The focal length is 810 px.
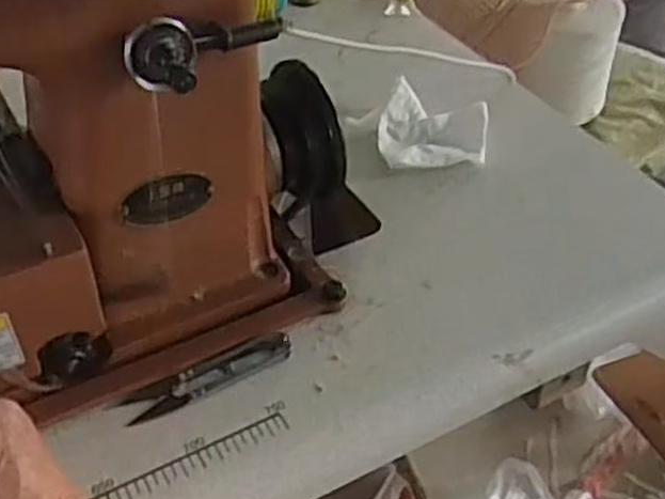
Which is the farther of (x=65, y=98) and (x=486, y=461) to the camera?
(x=486, y=461)

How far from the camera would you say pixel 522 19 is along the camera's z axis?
3.499 feet

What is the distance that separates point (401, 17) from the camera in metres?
0.785

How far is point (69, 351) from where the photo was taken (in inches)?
17.48

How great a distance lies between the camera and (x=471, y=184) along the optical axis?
0.603 m

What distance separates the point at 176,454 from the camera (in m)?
0.427

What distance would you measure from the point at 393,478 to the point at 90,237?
25.23 inches

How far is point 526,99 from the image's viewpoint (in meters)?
0.665

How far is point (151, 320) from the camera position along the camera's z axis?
476 mm

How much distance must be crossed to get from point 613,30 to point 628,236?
0.656m

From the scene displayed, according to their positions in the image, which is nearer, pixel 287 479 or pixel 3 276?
pixel 3 276

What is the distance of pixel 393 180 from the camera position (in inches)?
23.84

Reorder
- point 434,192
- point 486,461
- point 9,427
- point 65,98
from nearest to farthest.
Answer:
point 9,427 → point 65,98 → point 434,192 → point 486,461

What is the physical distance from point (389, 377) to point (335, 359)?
1.33 inches

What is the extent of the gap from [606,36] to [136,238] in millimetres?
871

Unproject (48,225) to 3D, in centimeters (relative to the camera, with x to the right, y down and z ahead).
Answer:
(-14.3, -1.2, 40.4)

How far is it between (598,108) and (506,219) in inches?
26.56

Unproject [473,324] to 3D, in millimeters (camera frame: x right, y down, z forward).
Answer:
(88, 47, 505)

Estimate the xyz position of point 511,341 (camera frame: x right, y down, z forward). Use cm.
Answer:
(11.0, 5.7, 49.7)

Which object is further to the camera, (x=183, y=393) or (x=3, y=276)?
(x=183, y=393)

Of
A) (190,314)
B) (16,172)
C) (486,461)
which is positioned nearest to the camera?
(16,172)

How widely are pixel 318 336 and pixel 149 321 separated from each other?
0.333ft

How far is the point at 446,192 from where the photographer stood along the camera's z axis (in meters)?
0.596
